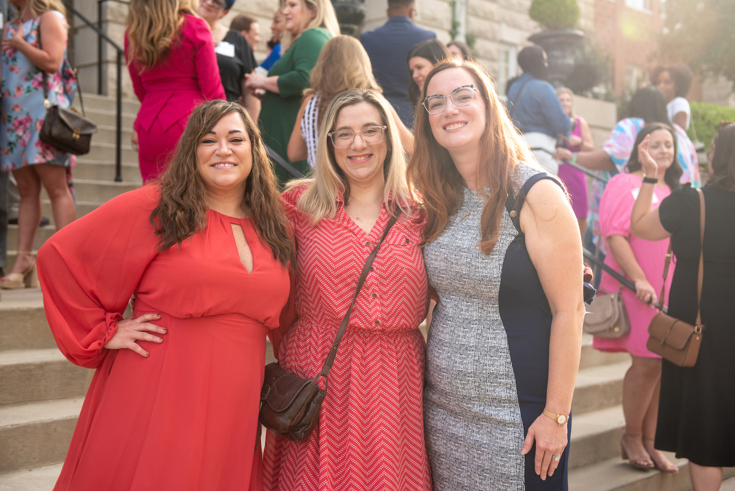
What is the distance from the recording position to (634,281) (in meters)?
4.09

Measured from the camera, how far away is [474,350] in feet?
7.71

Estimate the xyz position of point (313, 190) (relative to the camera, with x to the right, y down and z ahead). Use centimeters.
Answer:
(-24, -25, 278)

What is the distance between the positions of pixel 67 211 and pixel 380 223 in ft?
8.81

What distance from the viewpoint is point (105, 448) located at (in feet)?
7.27

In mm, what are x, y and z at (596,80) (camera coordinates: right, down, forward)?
(5706, -4109, 15414)

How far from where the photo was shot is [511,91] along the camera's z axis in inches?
237

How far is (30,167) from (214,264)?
2718mm

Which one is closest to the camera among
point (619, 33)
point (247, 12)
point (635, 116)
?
point (635, 116)

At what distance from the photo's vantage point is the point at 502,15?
13516mm

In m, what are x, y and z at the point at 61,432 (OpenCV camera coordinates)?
(-1.53, 0.93, 3.08)

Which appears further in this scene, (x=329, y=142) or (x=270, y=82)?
(x=270, y=82)

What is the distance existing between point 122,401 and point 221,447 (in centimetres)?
40

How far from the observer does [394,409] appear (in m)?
2.47

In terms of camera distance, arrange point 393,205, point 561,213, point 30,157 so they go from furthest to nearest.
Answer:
point 30,157 > point 393,205 > point 561,213

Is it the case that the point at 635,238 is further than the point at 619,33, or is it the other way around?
the point at 619,33

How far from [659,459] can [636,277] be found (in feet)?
3.98

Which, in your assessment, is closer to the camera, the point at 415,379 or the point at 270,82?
the point at 415,379

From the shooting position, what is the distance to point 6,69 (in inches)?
166

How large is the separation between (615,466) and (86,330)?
3.49m

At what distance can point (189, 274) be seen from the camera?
2270 millimetres

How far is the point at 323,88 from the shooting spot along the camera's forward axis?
387cm

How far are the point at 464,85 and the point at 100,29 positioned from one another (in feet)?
23.9
